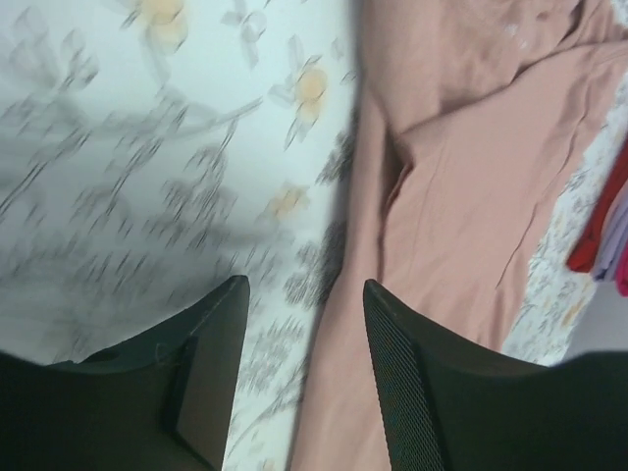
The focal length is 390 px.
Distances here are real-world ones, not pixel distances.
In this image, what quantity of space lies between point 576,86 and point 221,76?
0.861ft

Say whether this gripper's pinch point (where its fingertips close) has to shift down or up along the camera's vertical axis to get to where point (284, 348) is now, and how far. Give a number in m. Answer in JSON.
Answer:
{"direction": "down", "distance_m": 0.036}

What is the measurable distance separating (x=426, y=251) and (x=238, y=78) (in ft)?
0.476

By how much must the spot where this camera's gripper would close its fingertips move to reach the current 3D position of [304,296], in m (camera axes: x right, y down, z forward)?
(0.001, 0.009, 0.034)

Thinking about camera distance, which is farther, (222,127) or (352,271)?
(352,271)

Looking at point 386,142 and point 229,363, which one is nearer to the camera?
point 229,363

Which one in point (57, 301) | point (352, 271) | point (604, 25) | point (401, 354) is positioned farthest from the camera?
point (604, 25)

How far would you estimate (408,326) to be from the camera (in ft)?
0.304

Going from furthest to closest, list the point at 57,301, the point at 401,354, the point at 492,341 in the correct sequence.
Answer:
the point at 492,341 > the point at 57,301 > the point at 401,354

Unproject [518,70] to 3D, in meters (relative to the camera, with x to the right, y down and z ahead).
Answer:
(0.122, -0.097, 0.218)

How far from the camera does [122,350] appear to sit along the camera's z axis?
7.7 cm

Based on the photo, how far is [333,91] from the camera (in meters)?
0.148

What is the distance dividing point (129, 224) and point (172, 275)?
2.5 centimetres

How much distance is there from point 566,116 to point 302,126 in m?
0.228

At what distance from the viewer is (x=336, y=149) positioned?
0.160m

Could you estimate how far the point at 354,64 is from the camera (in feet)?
0.489

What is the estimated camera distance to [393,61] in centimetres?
14.8

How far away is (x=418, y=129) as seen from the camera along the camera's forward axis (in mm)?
169

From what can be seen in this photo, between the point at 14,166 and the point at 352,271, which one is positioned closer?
the point at 14,166

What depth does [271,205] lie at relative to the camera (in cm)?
15.0

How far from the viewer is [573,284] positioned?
0.524 m

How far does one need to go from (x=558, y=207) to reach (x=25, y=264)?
0.412m

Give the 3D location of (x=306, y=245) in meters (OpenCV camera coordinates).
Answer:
(0.000, 0.003, 0.171)

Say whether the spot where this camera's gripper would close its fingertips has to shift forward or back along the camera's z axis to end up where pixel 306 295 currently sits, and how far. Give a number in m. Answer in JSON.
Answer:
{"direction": "forward", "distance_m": 0.035}

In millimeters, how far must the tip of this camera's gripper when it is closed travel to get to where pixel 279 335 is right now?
45

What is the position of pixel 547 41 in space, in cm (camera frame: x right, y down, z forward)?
(14.2, -11.7, 22.5)

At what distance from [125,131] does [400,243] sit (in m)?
0.140
